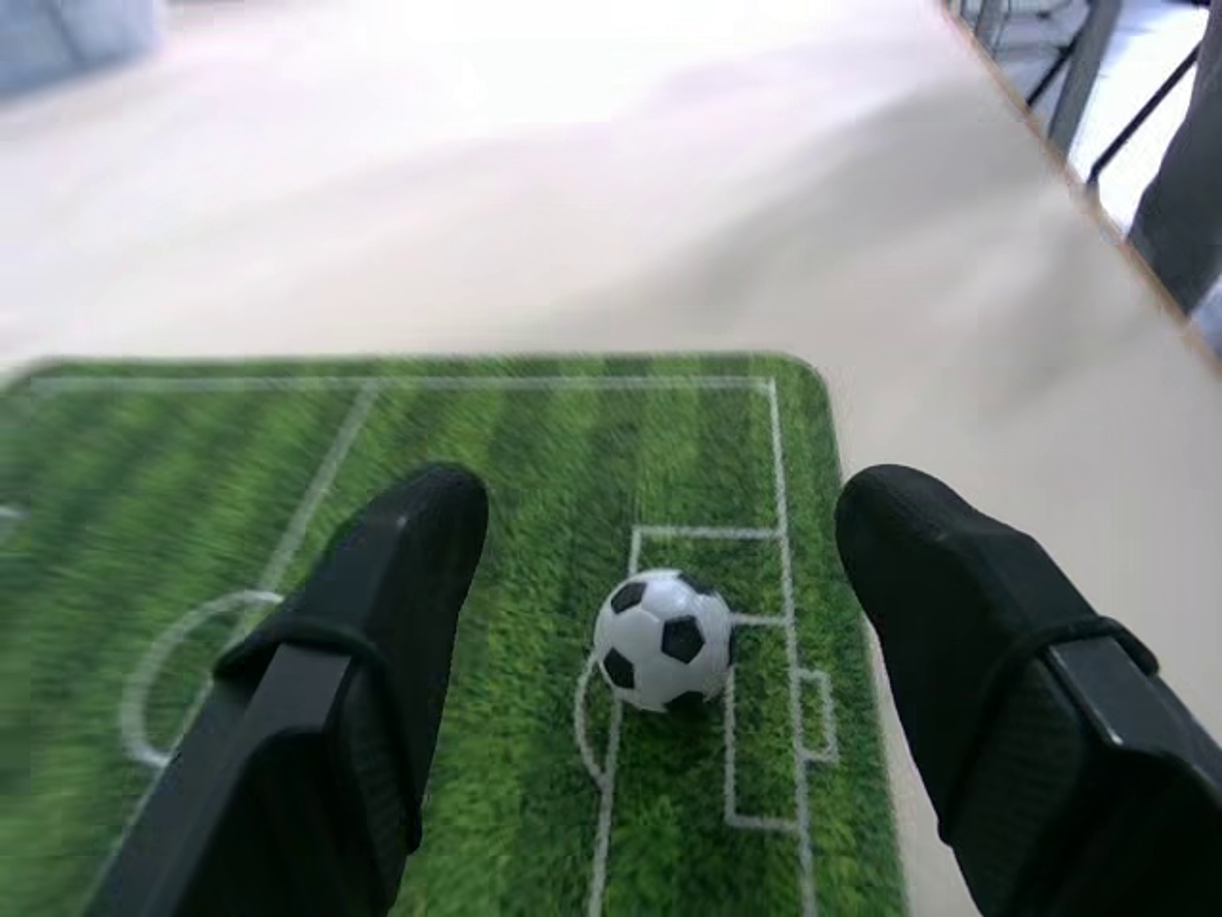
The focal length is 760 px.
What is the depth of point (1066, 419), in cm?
17.1
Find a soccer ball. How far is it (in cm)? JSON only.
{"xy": [663, 629], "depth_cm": 12.2}
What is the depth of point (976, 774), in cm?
7.2
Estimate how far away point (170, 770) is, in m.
0.061
